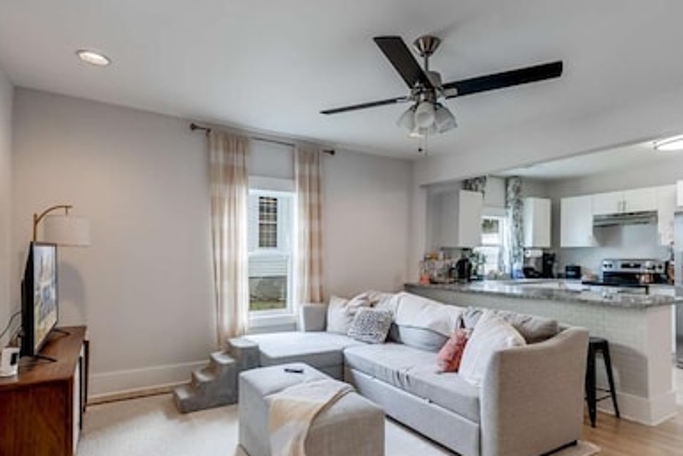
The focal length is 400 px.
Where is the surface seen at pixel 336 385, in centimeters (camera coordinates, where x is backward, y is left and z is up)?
(-232, 4, -94)

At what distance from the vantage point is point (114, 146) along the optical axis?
3.62 meters

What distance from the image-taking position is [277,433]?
200 cm

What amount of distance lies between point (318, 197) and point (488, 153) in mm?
1914

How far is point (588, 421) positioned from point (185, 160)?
4.19m

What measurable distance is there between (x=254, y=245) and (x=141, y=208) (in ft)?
3.98

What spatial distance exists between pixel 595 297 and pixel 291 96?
121 inches

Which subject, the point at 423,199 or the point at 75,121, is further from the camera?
the point at 423,199

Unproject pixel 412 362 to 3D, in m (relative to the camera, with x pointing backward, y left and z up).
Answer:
(-3.19, -0.56, -1.10)

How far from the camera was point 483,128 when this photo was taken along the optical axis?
161 inches

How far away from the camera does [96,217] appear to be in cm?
352

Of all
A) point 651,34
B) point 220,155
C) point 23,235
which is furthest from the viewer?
point 220,155

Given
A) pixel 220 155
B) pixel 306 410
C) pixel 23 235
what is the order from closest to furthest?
pixel 306 410 < pixel 23 235 < pixel 220 155

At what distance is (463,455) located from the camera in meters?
2.48

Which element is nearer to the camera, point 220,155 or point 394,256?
point 220,155

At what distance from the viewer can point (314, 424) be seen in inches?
76.8

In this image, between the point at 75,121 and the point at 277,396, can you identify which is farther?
the point at 75,121

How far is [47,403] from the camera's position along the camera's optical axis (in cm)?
186

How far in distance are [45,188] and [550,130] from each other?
4475 mm

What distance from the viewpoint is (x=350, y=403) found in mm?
2146

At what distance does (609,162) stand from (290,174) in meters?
4.16

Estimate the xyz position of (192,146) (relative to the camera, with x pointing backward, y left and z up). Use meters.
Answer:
(-3.98, 1.48, 0.79)

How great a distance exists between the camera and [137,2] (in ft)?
7.00
